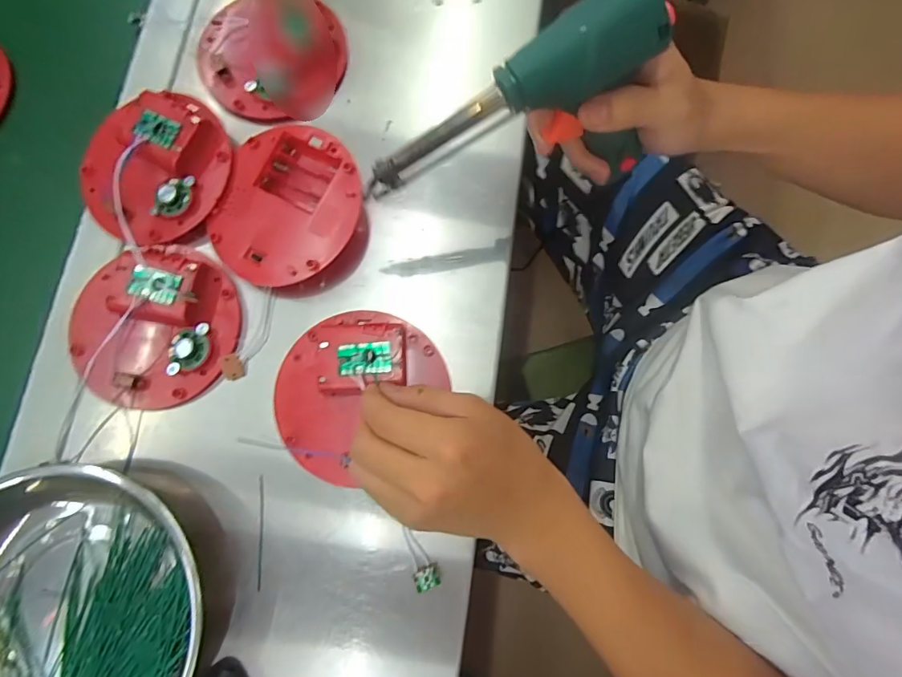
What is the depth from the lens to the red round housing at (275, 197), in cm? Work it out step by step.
Opposite edges: (285, 124), (285, 287)
Physical size across the line of sight ≈ 12.1 cm
Apparent size = 287 − 124 = 163 px
Focal length ≈ 460 px
Depth = focal length × physical size / apparent size = 460 × 12.1 / 163 = 34.1 cm
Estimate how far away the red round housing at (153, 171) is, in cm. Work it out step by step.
Opposite edges: (80, 167), (232, 167)
Physical size across the line of sight ≈ 11.5 cm
Apparent size = 232 − 80 = 152 px
Depth = focal length × physical size / apparent size = 460 × 11.5 / 152 = 34.8 cm
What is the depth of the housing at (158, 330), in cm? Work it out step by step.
Opposite edges: (67, 330), (242, 330)
Physical size across the line of sight ≈ 12.5 cm
Apparent size = 242 − 67 = 175 px
Depth = focal length × physical size / apparent size = 460 × 12.5 / 175 = 32.9 cm
